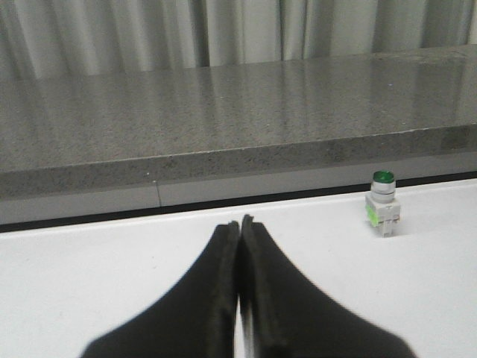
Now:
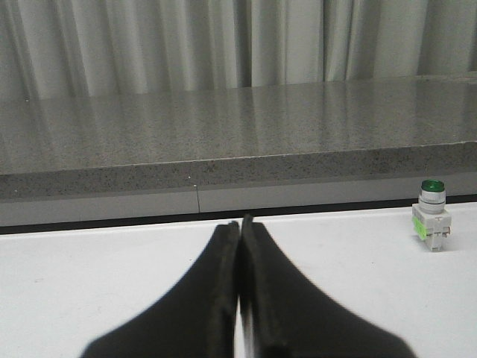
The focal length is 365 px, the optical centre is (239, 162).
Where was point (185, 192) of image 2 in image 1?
[144, 187]
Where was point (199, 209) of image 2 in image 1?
[158, 204]
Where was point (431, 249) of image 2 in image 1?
[383, 234]
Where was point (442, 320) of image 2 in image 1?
[390, 306]
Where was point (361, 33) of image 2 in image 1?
[318, 11]
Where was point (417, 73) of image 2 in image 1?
[372, 49]
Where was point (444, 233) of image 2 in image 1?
[394, 220]
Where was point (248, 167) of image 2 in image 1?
[208, 161]
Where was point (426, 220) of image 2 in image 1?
[378, 209]
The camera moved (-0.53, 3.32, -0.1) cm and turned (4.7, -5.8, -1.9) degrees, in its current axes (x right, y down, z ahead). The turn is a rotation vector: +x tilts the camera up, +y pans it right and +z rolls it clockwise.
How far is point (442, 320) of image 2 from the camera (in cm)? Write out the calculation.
Same point in image 1: (390, 306)
Lens distortion: small
Without the rotation = (390, 306) rotated by (-4.7, 5.8, 1.9) degrees = (436, 356)
Disparity in y = 356 - 320 = 36 px
Pixels from centre = 356 - 162 = 194 px
Depth = (focal length * move down - pixels from centre * move ahead) / disparity = (365 * 3.32 - 194 * (-0.1)) / 36 = (1211.8 - (-19.4)) / 36 = 1231.2 / 36 = 34.2 cm
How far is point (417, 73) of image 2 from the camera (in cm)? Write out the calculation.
Same point in image 1: (372, 49)
Lens distortion: small
Without the rotation = (372, 49) rotated by (-4.7, 5.8, 1.9) degrees = (415, 82)
Disparity in y = 82 - 73 = 9 px, too small to triangulate
Depth by eye ≈ 115.5 cm
